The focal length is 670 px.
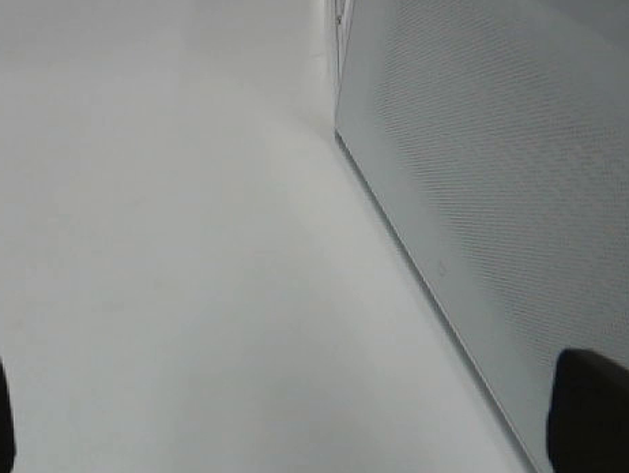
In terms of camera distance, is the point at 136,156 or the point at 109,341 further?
the point at 136,156

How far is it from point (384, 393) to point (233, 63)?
1.099ft

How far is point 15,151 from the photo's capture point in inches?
19.71

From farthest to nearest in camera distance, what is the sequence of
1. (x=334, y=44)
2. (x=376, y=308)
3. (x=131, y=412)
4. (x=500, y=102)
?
(x=334, y=44), (x=376, y=308), (x=131, y=412), (x=500, y=102)

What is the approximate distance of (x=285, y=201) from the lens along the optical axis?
19.30 inches

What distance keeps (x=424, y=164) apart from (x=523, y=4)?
0.132 meters

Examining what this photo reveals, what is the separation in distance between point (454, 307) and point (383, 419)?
0.085 m

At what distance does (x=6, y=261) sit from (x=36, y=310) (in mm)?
47

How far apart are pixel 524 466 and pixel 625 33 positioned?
0.775 ft

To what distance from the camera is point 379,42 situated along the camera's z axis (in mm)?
436

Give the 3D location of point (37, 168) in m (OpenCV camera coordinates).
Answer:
(-0.206, -0.051, 0.492)

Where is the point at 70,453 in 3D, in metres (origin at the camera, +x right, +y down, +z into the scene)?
(-0.130, 0.115, 0.357)

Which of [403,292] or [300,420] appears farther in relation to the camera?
[403,292]

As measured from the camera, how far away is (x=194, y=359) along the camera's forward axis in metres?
0.400

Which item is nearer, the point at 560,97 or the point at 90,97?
the point at 560,97

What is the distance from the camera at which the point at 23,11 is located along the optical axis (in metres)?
0.622

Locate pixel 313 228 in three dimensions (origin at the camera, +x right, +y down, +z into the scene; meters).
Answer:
(-0.001, -0.006, 0.475)

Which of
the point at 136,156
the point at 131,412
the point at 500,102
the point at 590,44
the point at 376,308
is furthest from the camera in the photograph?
the point at 136,156

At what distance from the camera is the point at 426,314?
0.435m

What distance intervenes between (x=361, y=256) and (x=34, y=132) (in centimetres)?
27.3

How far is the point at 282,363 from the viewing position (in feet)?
1.323

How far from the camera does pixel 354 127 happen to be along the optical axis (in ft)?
1.659

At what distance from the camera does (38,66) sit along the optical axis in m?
0.571
